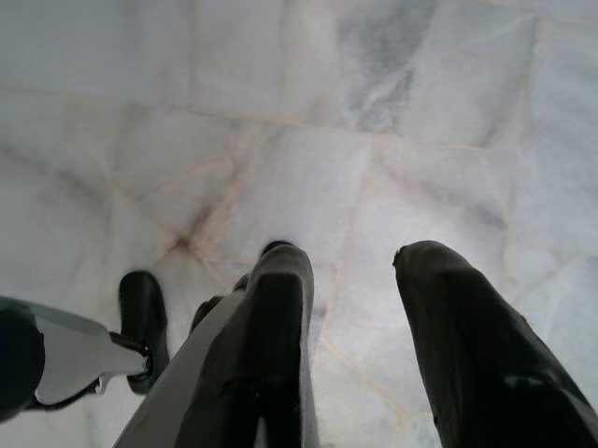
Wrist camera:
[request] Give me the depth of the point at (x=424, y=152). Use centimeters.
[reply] Roughly 64.1cm.
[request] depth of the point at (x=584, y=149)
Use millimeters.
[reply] About 657mm from the camera.
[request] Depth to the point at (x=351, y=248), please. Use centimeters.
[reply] The point at (x=351, y=248) sits about 64.0cm away.
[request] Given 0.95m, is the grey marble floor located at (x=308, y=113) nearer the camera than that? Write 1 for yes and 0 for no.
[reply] 1
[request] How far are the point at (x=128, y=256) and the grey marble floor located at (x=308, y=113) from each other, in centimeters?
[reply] About 38.3cm.
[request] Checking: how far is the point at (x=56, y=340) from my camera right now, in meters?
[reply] Somewhere near 0.338m.
